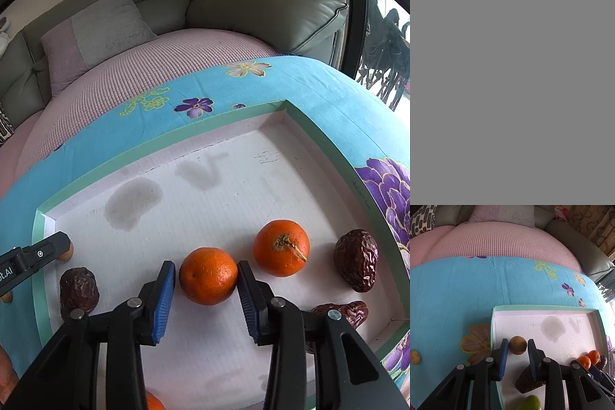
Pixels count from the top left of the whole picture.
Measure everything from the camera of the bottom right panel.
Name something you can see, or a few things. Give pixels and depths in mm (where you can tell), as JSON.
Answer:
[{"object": "green fruit", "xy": [529, 403]}, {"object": "small round brownish fruit", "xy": [518, 345], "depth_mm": 116}]

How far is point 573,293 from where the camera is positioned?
242 millimetres

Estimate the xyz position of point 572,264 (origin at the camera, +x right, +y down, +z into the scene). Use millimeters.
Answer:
(285, -215, 372)

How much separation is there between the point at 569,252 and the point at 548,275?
35.2cm

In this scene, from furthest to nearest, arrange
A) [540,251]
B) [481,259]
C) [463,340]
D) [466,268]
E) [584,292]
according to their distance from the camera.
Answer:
1. [540,251]
2. [584,292]
3. [481,259]
4. [466,268]
5. [463,340]

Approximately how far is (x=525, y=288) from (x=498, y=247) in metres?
0.186

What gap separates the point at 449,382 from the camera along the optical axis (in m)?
0.043

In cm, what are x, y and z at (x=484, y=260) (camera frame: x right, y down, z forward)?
(-6.9, -11.4, 20.8)

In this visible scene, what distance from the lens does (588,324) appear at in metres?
0.204

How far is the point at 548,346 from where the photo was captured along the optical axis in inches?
5.87

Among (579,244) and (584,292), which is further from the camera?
(579,244)

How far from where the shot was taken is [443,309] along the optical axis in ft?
0.442

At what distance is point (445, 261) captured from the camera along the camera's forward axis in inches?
7.11

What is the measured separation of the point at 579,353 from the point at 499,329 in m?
0.179

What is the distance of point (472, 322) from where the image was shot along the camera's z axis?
5.55 inches

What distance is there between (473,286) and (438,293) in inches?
2.86

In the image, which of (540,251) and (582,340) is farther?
(540,251)

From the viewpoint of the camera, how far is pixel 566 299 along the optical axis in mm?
220
